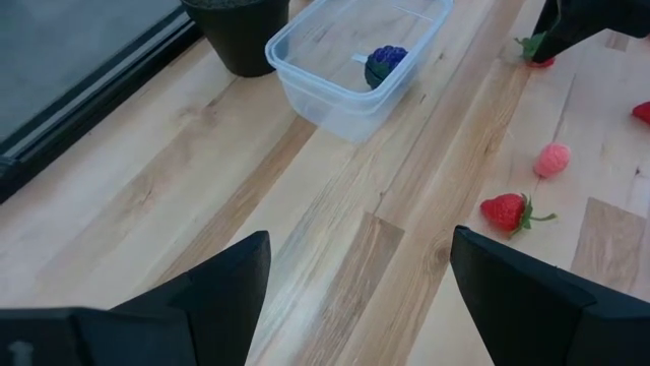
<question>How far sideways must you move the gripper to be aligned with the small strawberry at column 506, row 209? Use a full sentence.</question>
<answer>Seen from the wrist camera, the small strawberry at column 506, row 209 is offset from the fingertips by 13.8 centimetres right.</answer>
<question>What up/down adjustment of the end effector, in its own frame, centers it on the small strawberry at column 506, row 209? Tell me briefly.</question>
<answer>Shift 5.6 centimetres down.</answer>
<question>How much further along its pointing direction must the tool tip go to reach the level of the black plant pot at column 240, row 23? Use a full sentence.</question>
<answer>Looking down the gripper's axis, the fingertips are behind the black plant pot by 26.2 centimetres.</answer>
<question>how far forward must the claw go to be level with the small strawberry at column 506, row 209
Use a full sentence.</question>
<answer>Moving straight along its axis, the tool tip reaches the level of the small strawberry at column 506, row 209 after 15.4 centimetres.</answer>
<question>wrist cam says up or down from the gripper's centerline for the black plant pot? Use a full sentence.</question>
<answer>Going by the hand-eye camera, the hand must shift toward the black plant pot up.</answer>
